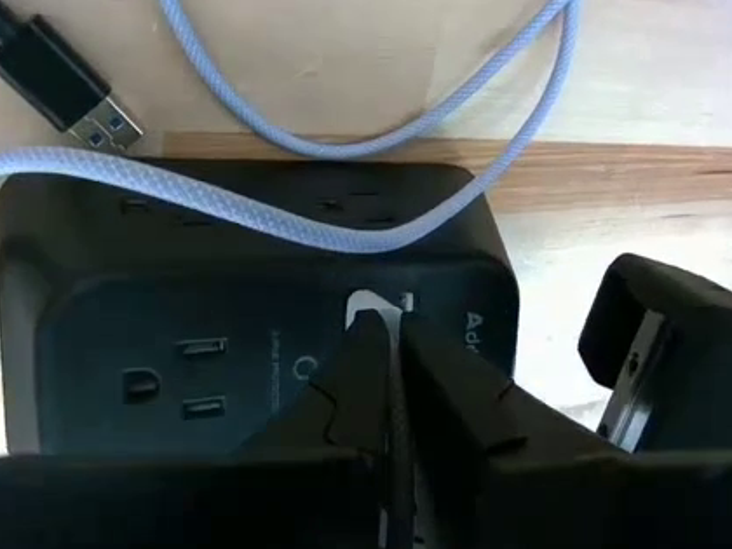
Taking the black power block seen at (173, 312) as the fixed target, in which direction, right or left, must the black USB plug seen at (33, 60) travel within the frame? -> right
Up or down in the image: which way must the black USB plug move to reach the black power block seen at (173, 312)? -> down
is the black USB plug narrow enough for a gripper opening of 4 cm? Yes or no? -> yes
